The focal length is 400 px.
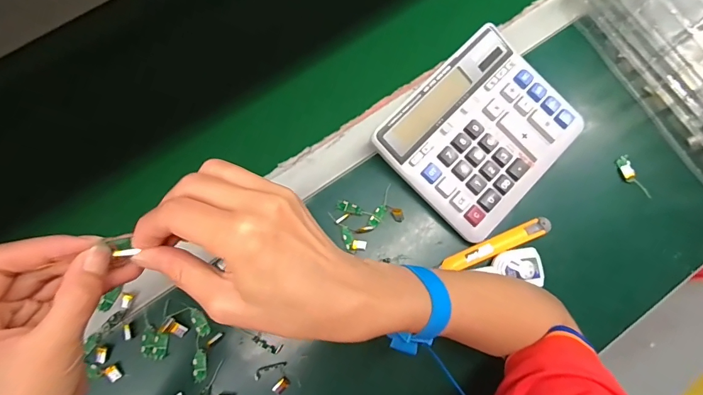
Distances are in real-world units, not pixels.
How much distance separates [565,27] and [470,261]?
1.034ft

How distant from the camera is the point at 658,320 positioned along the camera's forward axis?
103.3cm

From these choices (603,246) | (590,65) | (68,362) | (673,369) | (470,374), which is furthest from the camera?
(673,369)

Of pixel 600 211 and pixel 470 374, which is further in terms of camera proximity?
pixel 600 211

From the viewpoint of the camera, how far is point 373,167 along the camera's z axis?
0.432 meters

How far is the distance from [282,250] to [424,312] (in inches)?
4.18

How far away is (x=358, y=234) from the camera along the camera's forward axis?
16.52 inches

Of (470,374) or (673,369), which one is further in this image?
(673,369)

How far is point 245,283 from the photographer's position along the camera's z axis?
0.656 ft

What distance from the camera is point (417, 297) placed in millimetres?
251

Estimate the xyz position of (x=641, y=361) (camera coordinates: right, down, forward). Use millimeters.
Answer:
(780, 442, 1032)

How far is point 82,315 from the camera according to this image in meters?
0.210

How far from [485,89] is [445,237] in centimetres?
16.5

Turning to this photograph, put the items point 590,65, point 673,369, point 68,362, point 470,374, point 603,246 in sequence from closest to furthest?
1. point 68,362
2. point 470,374
3. point 603,246
4. point 590,65
5. point 673,369

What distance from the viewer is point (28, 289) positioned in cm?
22.0

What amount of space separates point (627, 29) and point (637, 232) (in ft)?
0.731

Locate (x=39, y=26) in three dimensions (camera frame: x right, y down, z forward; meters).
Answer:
(-0.412, -0.227, 0.544)

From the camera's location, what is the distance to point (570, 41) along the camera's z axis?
478mm

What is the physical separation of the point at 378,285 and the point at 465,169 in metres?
0.213

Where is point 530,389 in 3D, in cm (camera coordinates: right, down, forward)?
(12.5, 13.4, 27.0)

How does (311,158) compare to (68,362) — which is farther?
(311,158)

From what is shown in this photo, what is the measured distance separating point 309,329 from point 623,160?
408 millimetres

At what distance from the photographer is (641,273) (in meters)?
0.396
